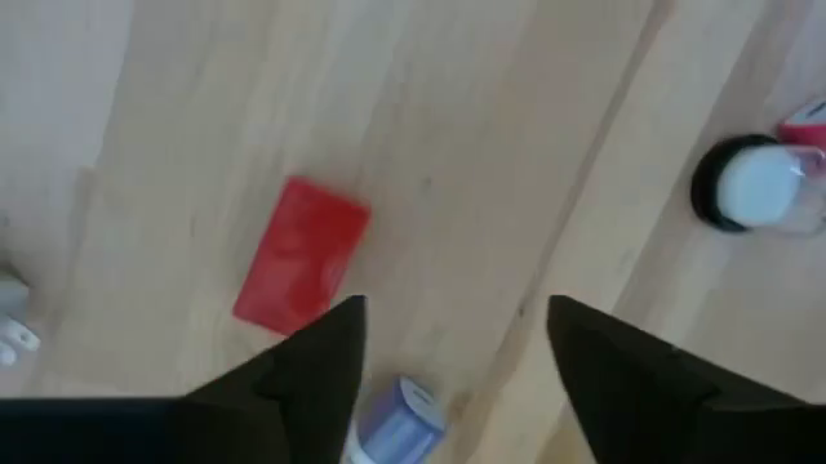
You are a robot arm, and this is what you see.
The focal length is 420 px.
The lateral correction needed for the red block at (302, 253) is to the left.
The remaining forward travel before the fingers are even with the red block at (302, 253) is 5 centimetres.
